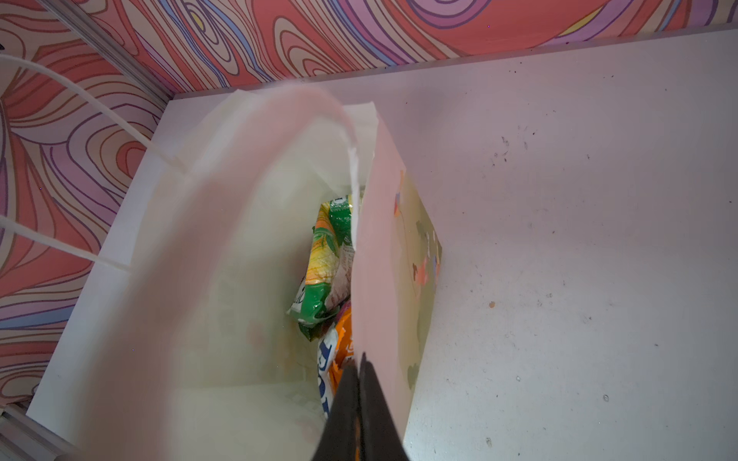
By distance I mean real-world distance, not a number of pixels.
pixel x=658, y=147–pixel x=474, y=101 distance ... 237 mm
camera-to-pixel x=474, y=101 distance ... 431 mm
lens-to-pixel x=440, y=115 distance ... 441 mm
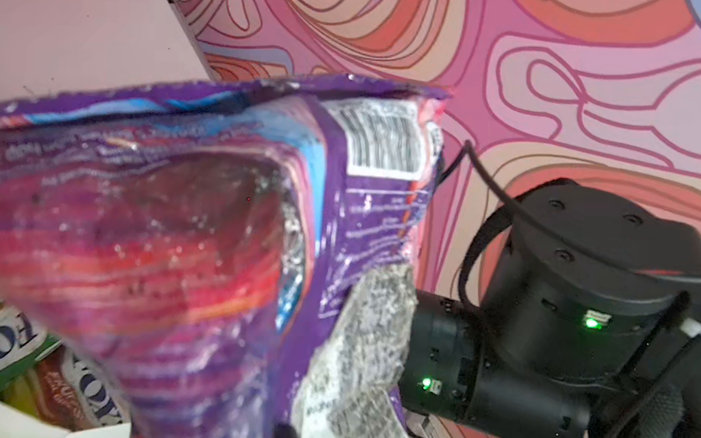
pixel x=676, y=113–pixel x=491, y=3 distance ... 207 mm
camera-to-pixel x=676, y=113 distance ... 580 mm
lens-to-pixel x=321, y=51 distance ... 741 mm
